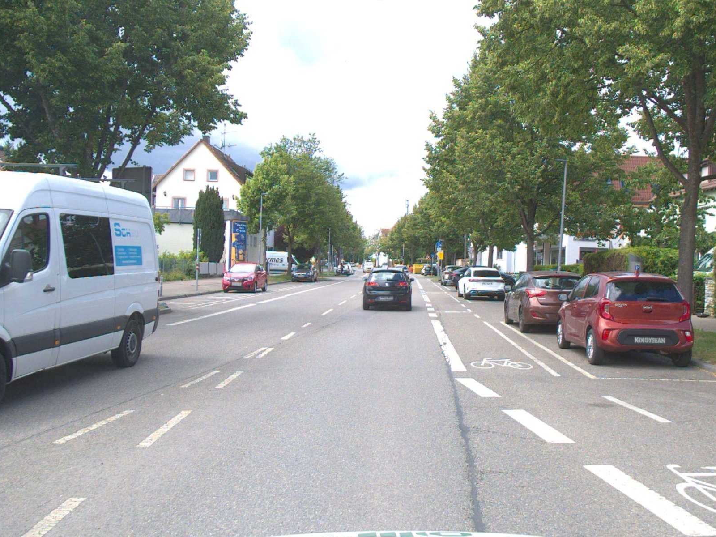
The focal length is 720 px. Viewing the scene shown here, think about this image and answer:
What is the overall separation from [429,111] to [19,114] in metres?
19.7

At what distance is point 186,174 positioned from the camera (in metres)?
63.6

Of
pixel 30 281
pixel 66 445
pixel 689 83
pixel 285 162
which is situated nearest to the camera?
pixel 66 445

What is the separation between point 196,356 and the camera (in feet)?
40.7

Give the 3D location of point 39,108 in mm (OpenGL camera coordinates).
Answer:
(-8175, 3907, -18727)

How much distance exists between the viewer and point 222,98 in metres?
20.7

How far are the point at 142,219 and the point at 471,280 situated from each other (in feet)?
77.2

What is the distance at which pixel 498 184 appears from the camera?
1221 inches

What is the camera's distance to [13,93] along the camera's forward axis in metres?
19.3

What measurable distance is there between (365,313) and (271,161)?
34171 millimetres

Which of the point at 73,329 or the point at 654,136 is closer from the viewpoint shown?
the point at 73,329

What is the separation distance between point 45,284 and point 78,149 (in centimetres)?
1185

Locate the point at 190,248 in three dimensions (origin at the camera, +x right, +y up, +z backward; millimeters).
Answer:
(-13781, 1611, -60016)

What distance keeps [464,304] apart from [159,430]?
23604 millimetres

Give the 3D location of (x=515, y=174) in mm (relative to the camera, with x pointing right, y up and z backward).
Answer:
(6893, 3916, -31474)

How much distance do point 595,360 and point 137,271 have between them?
24.4 feet

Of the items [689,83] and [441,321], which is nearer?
[689,83]

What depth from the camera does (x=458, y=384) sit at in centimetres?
961

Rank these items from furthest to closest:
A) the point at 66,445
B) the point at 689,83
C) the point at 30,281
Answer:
the point at 689,83, the point at 30,281, the point at 66,445

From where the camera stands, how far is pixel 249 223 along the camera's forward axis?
54.2m

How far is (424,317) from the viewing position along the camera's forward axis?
72.6ft

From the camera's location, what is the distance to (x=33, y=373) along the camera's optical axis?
8306 millimetres

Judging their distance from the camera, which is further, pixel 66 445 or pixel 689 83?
pixel 689 83
